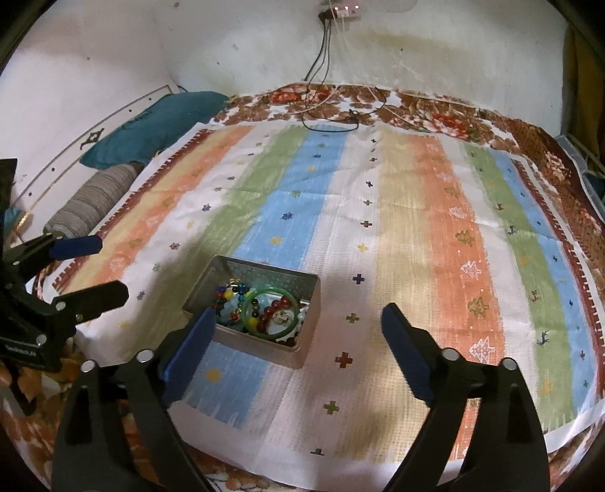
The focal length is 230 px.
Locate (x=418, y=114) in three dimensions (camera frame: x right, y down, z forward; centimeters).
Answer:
(42.9, -49.0, 68.2)

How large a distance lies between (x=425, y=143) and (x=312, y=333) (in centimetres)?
63.3

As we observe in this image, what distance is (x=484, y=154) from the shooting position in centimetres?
52.9

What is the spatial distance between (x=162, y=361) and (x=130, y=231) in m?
0.525

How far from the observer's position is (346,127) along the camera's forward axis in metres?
0.669

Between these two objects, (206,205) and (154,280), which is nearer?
(154,280)

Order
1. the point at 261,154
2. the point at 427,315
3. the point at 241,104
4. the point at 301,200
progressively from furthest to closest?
1. the point at 241,104
2. the point at 261,154
3. the point at 301,200
4. the point at 427,315

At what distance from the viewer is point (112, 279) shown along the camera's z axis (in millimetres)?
343

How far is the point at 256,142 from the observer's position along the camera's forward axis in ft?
2.148

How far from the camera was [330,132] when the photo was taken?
25.68 inches

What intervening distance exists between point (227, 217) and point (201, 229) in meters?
0.057

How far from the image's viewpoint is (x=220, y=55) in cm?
81.8

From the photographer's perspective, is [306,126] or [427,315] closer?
[427,315]

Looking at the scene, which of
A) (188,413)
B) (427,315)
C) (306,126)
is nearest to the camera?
(188,413)

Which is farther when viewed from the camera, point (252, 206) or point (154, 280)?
point (252, 206)

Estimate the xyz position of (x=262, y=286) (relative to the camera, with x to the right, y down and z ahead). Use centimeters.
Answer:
(-5.3, 5.2, 30.6)

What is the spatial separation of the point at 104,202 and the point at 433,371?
32.14 inches

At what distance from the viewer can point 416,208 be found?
1.302ft

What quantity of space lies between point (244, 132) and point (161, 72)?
84.9cm

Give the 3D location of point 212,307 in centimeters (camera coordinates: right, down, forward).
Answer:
(-12.3, 8.2, 29.5)

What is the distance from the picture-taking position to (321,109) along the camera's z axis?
78.1 centimetres

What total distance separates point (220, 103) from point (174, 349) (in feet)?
3.733

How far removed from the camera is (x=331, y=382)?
8.79 inches
